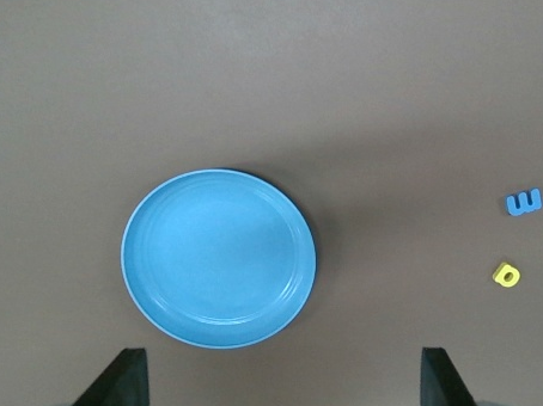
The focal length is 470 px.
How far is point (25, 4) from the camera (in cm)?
43.2
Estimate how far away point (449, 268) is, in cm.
51.4
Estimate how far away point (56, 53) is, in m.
0.44
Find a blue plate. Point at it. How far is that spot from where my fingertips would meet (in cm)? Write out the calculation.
Where the fingertips would meet: at (285, 358), depth ≈ 16.4 cm
Blue plate: at (219, 256), depth ≈ 49.4 cm
Ahead = object depth - fingertip depth = 49.4 - 16.4 = 33.0 cm
Right of the fingertips ≈ -9.1 cm
Down from the fingertips ≈ 1.6 cm
Straight-line distance = √(ahead² + right² + down²) = √(33.0² + (-9.1)² + 1.6²) = 34.3 cm
